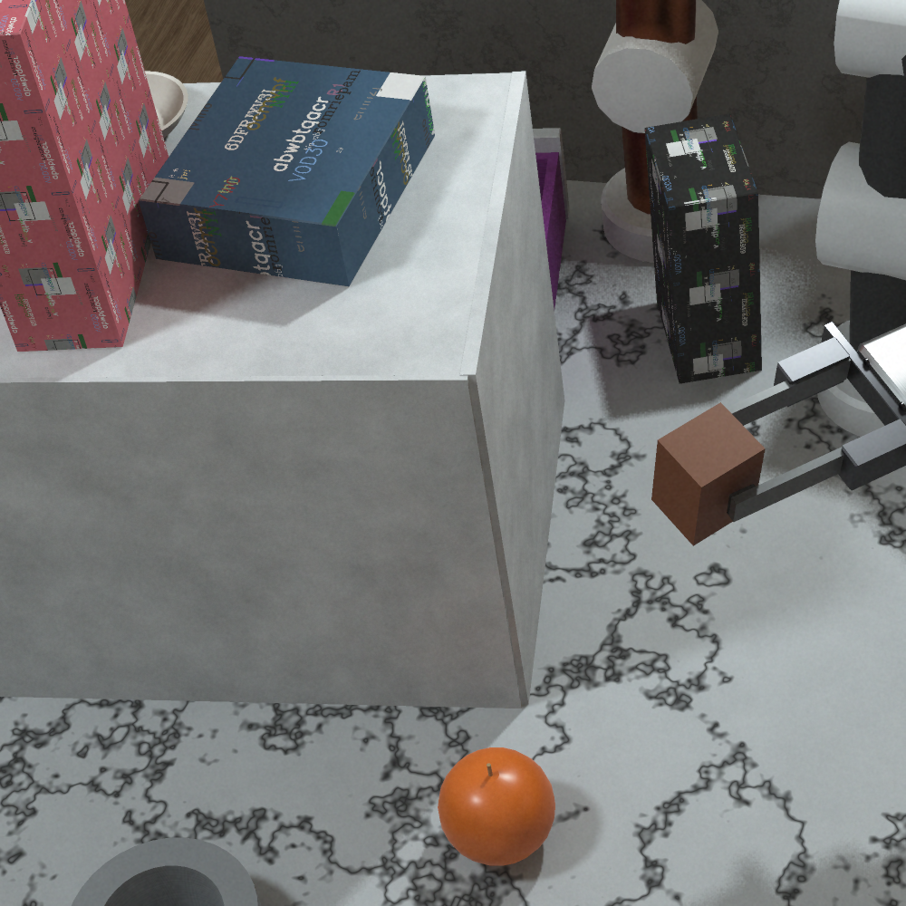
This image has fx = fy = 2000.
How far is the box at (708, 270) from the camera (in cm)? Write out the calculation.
Real size ≈ 19.2 cm
Endpoints: (698, 119), (716, 377)
Apparent size = sqrt((716 - 698)^2 + (377 - 119)^2) = 259 px
Depth = focal length * real size / apparent size = 2000 * 19.2 / 259 = 148.3 cm
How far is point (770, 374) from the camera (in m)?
1.492
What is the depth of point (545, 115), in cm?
187.8
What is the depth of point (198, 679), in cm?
132.4
